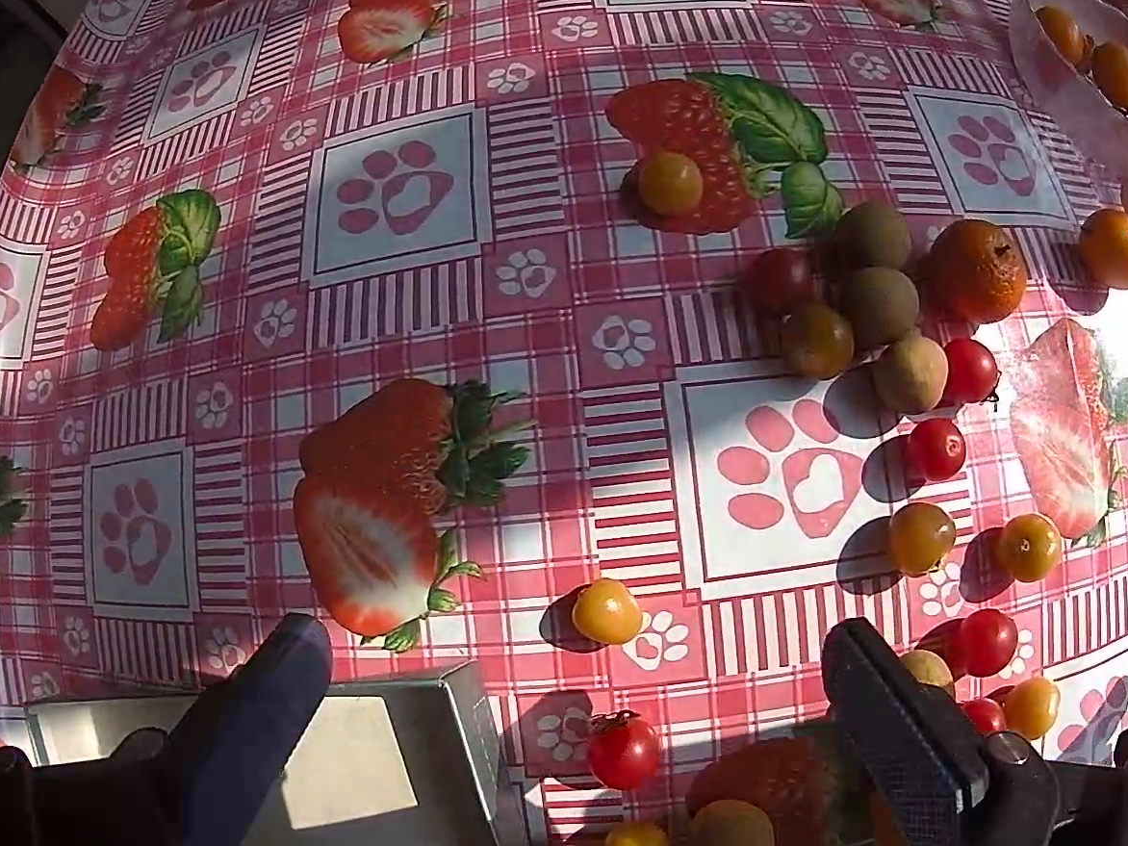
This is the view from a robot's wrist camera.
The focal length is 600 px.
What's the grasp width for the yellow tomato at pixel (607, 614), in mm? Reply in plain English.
Width-wise, the yellow tomato at pixel (607, 614) comes in at 18mm.
